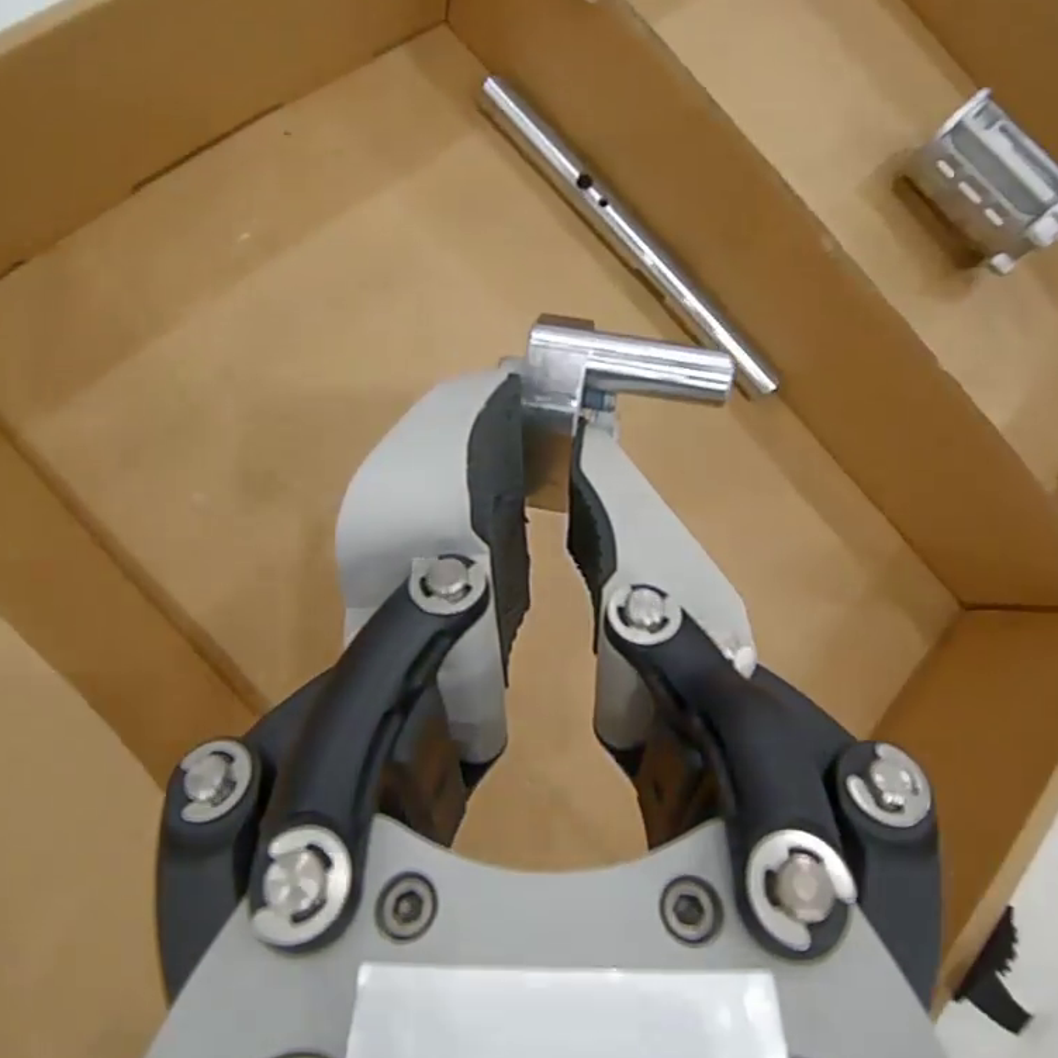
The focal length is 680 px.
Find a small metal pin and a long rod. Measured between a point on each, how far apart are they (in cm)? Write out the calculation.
Small metal pin: pixel (628, 376), depth ≈ 13.1 cm
Long rod: pixel (628, 232), depth ≈ 24.0 cm
Gap in the image plane ≈ 6.3 cm
Depth gap = 24.0 − 13.1 = 10.9 cm
Distance = √(gap in the image plane² + depth gap²) = √(6.3² + 10.9²) = 12.6 cm
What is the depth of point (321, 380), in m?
0.21
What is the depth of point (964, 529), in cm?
23.2
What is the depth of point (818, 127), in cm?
29.0
